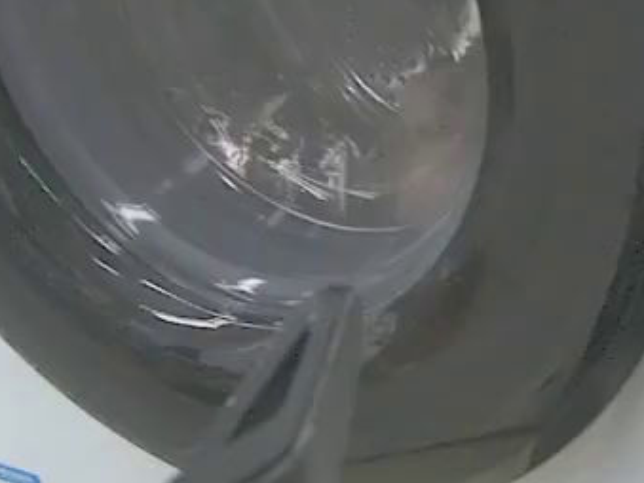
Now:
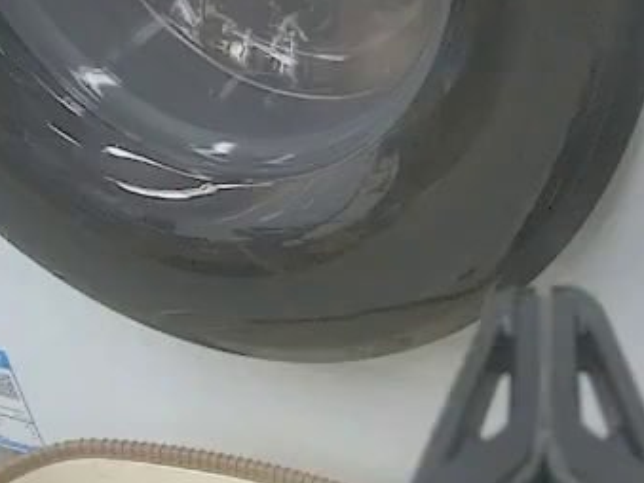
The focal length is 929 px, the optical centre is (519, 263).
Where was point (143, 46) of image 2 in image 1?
[191, 177]
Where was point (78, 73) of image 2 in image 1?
[115, 207]
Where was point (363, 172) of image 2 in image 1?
[392, 323]
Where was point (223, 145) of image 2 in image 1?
[250, 282]
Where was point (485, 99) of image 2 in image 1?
[515, 259]
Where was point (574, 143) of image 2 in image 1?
[608, 310]
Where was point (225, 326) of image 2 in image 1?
hidden
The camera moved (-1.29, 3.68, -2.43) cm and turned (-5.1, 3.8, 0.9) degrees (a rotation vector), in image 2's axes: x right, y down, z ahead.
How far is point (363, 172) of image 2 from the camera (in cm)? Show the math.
Same point in image 1: (392, 323)
Lens distortion: small
Without the rotation = (392, 323) rotated by (5.1, -3.8, -0.9) degrees = (329, 243)
Parallax in y = 243 - 172 = 71 px
Pixels from centre = 243 - 263 = -20 px
Depth = (focal length * move down - pixels from centre * move ahead) / parallax = (929 * 3.68 - (-20) * (-2.43)) / 71 = (3418.72 - 48.6) / 71 = 3370.12 / 71 = 47.5 cm
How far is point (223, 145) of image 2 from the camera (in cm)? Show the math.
Same point in image 1: (250, 282)
Lens distortion: small
Without the rotation = (250, 282) rotated by (5.1, -3.8, -0.9) degrees = (181, 204)
Parallax in y = 204 - 145 = 59 px
Pixels from centre = 204 - 263 = -59 px
Depth = (focal length * move down - pixels from centre * move ahead) / parallax = (929 * 3.68 - (-59) * (-2.43)) / 59 = (3418.72 - 143.37) / 59 = 3275.35 / 59 = 55.5 cm
